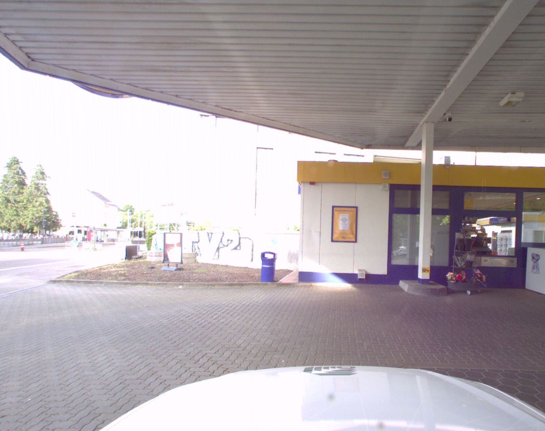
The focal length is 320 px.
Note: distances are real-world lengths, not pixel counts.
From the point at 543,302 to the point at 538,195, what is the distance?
4.44 meters

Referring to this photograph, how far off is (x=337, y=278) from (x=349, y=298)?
1.95 m

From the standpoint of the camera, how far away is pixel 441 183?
8583mm

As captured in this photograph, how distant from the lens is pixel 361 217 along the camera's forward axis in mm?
9051

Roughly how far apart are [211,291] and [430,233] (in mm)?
6419

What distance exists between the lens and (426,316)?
17.9ft

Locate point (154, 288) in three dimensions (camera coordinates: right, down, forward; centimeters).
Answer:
(-341, 217, 1005)

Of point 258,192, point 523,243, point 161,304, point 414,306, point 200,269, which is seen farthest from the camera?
point 258,192

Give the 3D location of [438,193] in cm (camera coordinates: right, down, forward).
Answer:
(489, -66, 874)

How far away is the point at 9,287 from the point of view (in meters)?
11.7

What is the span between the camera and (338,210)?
9.19m

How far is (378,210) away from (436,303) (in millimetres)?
3351

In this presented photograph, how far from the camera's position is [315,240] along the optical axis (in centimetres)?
927

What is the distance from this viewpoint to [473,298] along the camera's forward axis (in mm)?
6688

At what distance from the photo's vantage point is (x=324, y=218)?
9.26 meters

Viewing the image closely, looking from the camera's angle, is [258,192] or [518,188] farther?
[258,192]

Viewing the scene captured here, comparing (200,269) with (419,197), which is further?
(200,269)

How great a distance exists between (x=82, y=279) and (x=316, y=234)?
330 inches

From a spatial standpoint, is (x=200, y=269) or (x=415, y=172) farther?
(x=200, y=269)

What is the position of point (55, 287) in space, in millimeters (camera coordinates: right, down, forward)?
(-6850, 2351, 11476)

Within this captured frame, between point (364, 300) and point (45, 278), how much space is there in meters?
13.2

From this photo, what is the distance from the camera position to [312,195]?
943 centimetres

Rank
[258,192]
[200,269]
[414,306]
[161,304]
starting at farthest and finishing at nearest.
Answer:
1. [258,192]
2. [200,269]
3. [161,304]
4. [414,306]
